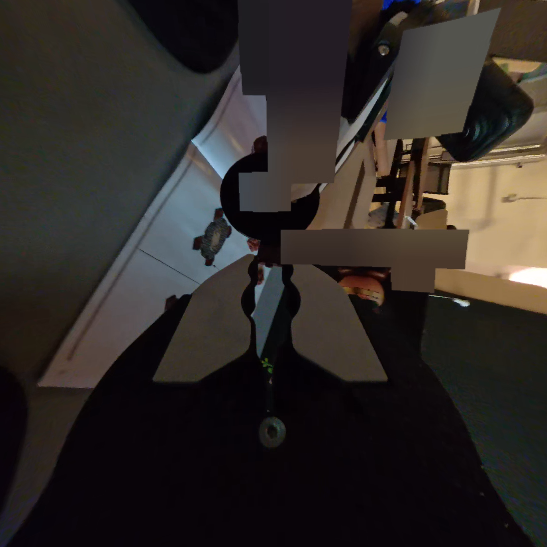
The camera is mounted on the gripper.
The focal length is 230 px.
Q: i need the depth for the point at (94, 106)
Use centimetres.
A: I'd estimate 13.1cm.
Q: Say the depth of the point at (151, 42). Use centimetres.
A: I'd estimate 15.1cm.
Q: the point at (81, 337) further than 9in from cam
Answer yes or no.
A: no
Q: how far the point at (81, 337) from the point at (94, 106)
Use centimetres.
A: It's about 13.6cm.
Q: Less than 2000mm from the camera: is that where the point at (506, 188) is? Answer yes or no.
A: no
